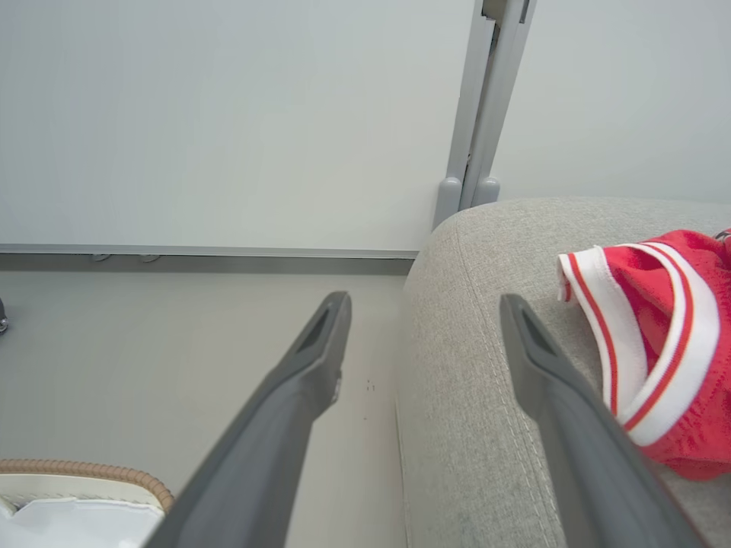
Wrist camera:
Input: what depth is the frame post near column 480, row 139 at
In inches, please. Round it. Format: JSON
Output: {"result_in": 23}
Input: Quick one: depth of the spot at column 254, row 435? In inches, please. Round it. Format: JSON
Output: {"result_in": 3}
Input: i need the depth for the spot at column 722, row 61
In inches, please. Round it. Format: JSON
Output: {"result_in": 19}
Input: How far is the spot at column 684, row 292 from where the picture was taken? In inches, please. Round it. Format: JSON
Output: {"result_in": 6}
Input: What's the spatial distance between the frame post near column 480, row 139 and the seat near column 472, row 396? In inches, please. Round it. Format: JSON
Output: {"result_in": 19}
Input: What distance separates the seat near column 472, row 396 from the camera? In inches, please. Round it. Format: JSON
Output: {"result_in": 9}
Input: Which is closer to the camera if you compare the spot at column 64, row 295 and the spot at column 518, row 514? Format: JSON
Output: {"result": "spot at column 518, row 514"}
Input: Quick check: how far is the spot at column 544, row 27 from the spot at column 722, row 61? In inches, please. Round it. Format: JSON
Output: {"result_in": 12}
